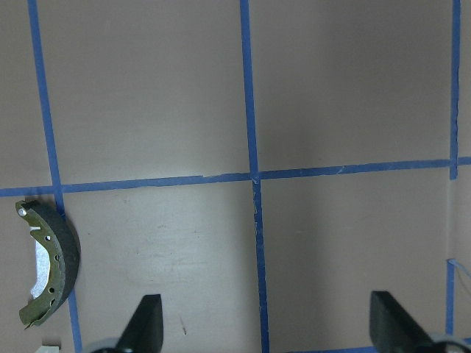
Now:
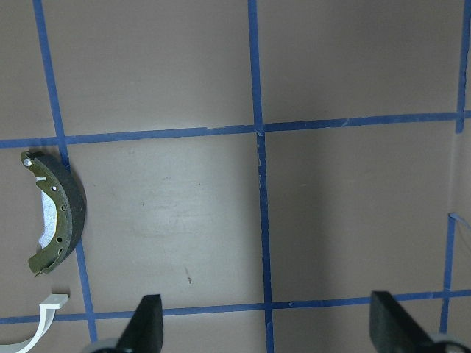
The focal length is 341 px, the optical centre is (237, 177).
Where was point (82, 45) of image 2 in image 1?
[80, 97]
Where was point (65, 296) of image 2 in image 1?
[56, 348]
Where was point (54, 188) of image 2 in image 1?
[48, 238]
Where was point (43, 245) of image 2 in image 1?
[35, 296]
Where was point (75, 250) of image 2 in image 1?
[67, 301]
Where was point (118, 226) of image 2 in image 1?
[112, 275]
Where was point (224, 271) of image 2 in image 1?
[220, 321]
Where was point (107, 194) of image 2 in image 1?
[102, 243]
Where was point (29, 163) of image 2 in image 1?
[23, 213]
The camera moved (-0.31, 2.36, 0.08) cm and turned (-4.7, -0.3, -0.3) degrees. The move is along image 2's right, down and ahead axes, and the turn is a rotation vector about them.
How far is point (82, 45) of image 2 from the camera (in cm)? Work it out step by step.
Same point in image 1: (80, 97)
Lens distortion: small
With the camera's turn undone = (80, 97) rotated by (4.7, 0.3, 0.3) degrees = (79, 66)
Parallax in y = 66 − 45 = 21 px
Pixels from centre = 66 − 177 = -111 px
Depth = (focal length × move down − pixels from centre × move ahead) / parallax = (341 × 2.36 − (-111) × 0.08) / 21 = (804.76 − (-8.88)) / 21 = 813.64 / 21 = 38.7 cm
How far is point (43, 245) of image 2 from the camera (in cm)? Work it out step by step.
Same point in image 1: (35, 296)
Lens distortion: small
With the camera's turn undone = (35, 296) rotated by (4.7, 0.3, 0.3) degrees = (42, 264)
Parallax in y = 264 − 245 = 19 px
Pixels from centre = 264 − 177 = 87 px
Depth = (focal length × move down − pixels from centre × move ahead) / parallax = (341 × 2.36 − 87 × 0.08) / 19 = (804.76 − 6.96) / 19 = 797.8 / 19 = 42.0 cm
